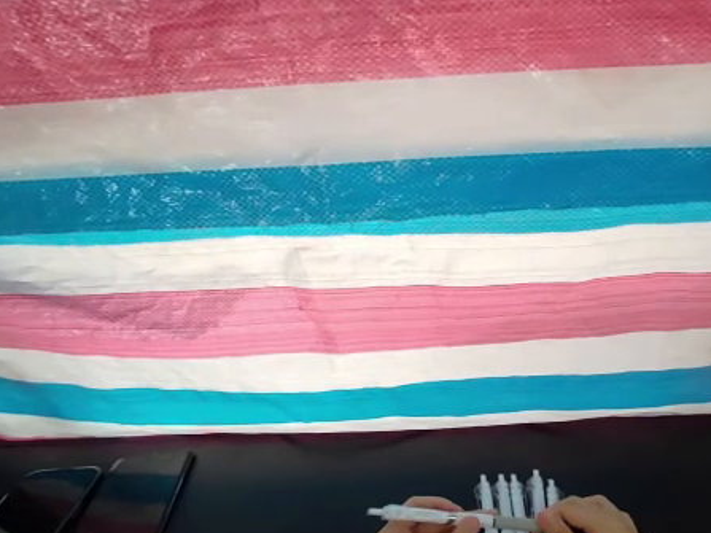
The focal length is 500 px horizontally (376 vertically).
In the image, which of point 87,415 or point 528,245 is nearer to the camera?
point 528,245

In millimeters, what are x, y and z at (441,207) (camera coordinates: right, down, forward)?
(55, -50, 318)

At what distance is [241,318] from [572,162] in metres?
0.286

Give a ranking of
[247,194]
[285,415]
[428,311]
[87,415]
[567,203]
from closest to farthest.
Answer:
[567,203], [247,194], [428,311], [285,415], [87,415]

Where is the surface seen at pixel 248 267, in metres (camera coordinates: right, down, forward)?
(-0.077, 0.002, 0.406)

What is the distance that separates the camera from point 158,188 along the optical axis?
0.358m

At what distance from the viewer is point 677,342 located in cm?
37.2

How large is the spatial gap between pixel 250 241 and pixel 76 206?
111 millimetres

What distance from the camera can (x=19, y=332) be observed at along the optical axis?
46.7 cm

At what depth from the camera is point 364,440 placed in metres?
0.541

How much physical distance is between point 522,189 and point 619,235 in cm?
8.0

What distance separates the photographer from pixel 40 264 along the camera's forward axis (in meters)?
0.455

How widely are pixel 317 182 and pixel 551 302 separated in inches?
7.91

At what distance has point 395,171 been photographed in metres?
0.311

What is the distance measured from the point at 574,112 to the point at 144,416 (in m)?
0.522

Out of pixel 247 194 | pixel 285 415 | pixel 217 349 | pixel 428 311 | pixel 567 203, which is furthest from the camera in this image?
pixel 285 415

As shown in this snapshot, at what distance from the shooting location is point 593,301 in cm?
35.1

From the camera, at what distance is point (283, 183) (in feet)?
1.087

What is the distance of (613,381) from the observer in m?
0.418

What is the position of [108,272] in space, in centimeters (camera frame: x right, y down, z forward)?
(-18.7, 0.7, 44.2)

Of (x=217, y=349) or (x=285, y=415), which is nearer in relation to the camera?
(x=217, y=349)

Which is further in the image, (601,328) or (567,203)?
(601,328)

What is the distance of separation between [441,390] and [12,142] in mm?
387
